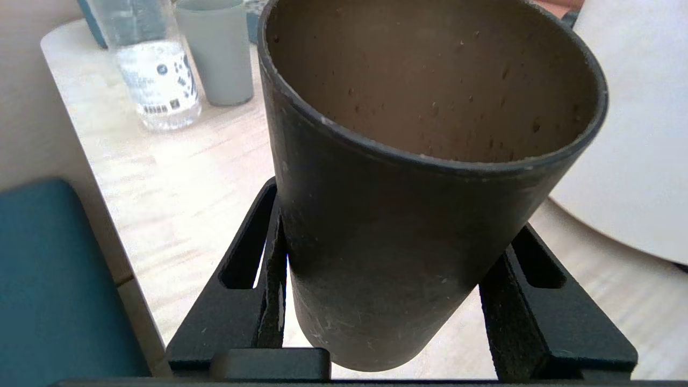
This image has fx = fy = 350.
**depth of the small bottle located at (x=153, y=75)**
14.7 inches.

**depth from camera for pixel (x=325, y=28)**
5.0 inches.

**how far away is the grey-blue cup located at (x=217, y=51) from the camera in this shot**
16.1 inches.

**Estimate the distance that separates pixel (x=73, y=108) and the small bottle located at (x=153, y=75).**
6.6 inches.

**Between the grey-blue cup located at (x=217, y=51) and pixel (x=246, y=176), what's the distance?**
6.6 inches.

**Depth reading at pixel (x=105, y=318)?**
21.8 inches.

